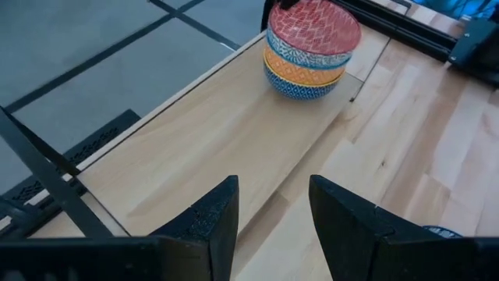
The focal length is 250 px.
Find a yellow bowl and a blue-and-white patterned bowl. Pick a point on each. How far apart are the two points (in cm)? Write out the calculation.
Yellow bowl: at (300, 75), depth ~ 33.1 cm
Blue-and-white patterned bowl: at (304, 58), depth ~ 31.1 cm
Difference in the image plane ~ 1.5 cm
Depth difference = 33.1 - 31.1 = 2.0 cm
Total distance = sqrt(difference in the image plane**2 + depth difference**2) = sqrt(1.5**2 + 2.0**2) = 2.5 cm
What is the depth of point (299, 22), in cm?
32.6
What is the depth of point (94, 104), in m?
1.399
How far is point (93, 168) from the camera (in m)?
0.319
